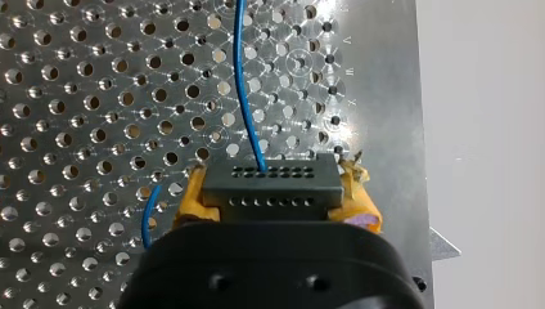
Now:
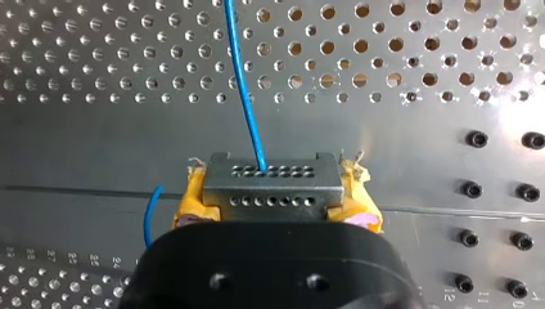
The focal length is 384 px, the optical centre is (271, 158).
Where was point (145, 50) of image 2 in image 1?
out of view
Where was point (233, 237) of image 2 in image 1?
on the gripper
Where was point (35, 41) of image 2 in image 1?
out of view
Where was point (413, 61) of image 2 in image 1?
out of view
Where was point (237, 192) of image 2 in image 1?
moved
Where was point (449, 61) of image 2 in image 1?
out of view
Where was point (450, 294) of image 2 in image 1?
out of view
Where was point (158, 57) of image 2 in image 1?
out of view
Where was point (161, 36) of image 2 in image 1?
out of view
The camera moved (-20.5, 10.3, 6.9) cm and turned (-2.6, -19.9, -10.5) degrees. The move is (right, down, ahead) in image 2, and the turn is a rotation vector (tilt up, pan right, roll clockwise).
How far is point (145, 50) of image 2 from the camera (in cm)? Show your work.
Same point in image 1: out of view, so can't triangulate
Depth ≈ 26.5 cm
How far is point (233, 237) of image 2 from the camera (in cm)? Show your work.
Same point in image 1: it moves with the camera, so can't triangulate
Depth ≈ 8.5 cm
